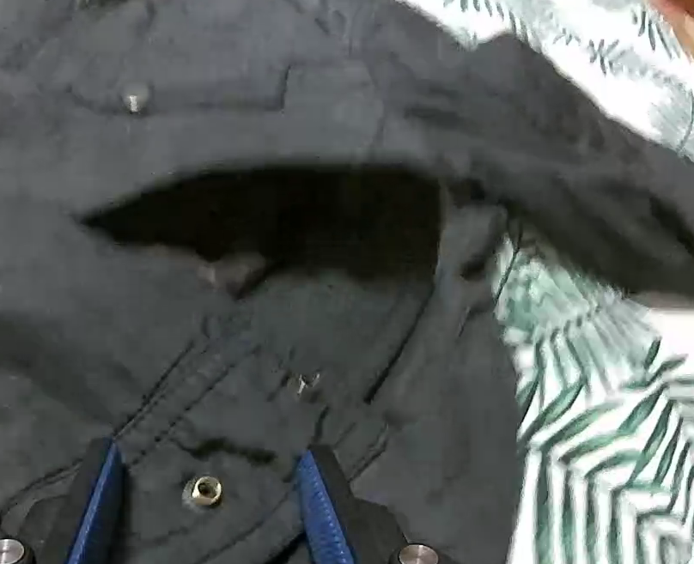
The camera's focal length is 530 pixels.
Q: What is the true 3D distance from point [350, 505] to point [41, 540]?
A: 5.5 cm
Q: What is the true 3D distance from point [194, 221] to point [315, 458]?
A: 8.6 cm
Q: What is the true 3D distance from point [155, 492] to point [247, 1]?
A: 30.8 cm
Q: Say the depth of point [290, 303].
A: 14.4 cm
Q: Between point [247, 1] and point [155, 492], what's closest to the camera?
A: Point [155, 492]
